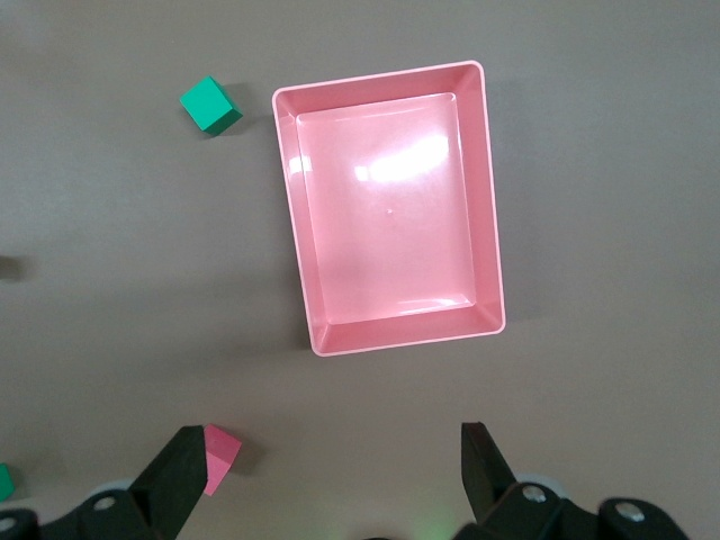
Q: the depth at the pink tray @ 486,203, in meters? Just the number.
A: 0.523
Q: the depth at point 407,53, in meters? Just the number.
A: 0.571
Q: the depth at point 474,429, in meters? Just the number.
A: 0.143
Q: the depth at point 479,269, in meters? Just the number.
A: 0.588
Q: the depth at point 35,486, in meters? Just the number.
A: 0.685
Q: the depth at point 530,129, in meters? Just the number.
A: 0.585
